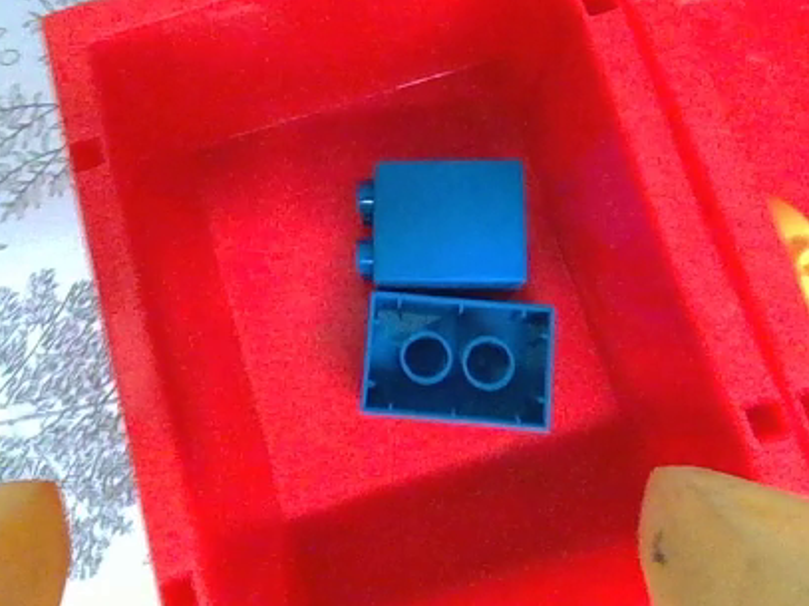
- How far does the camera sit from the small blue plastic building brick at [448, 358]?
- Approximately 7.9 in.
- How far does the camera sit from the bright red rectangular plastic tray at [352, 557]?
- Approximately 8.3 in.
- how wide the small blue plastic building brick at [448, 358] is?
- 1.2 in
